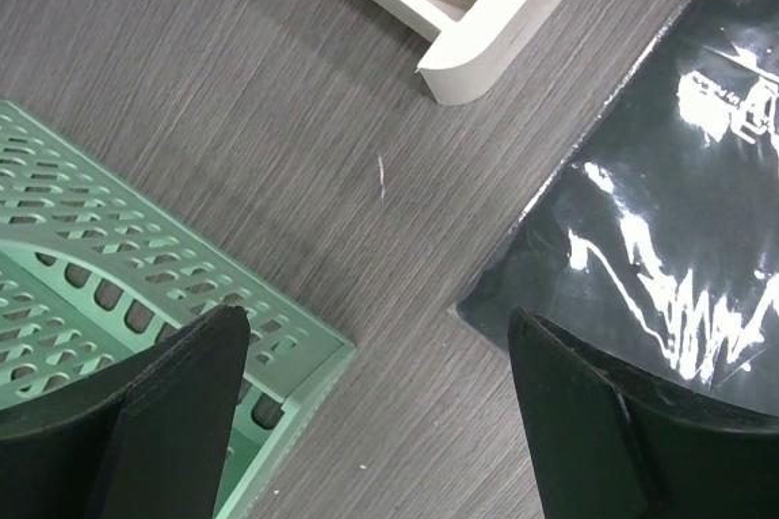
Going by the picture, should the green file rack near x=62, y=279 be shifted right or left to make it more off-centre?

left

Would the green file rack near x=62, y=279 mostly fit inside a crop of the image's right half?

no

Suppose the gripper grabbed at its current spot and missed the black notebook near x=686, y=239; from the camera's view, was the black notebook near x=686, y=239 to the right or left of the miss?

right

